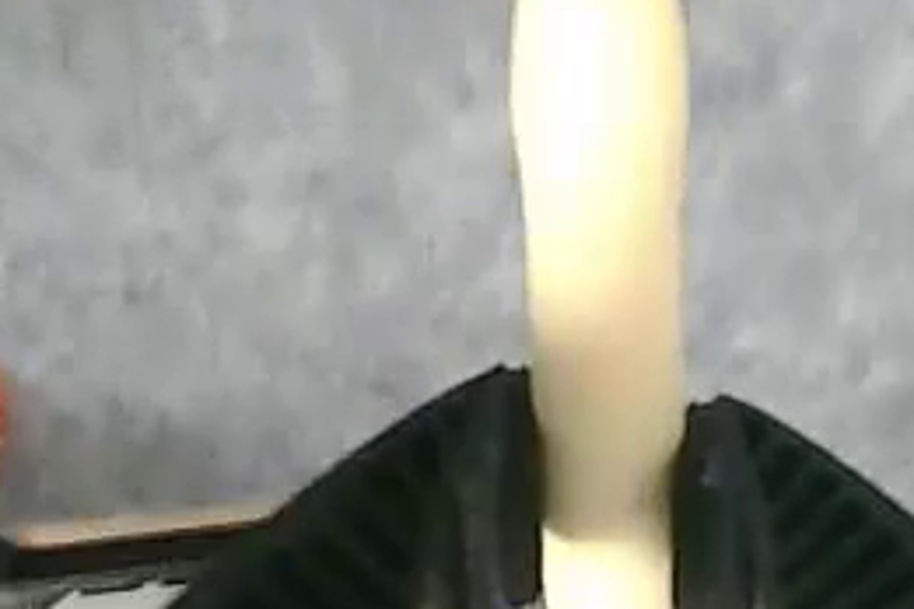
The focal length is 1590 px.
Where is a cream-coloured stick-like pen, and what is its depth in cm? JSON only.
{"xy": [600, 75], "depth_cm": 11.3}
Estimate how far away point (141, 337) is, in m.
0.229
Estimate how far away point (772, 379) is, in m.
0.224
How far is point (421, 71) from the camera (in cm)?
20.0
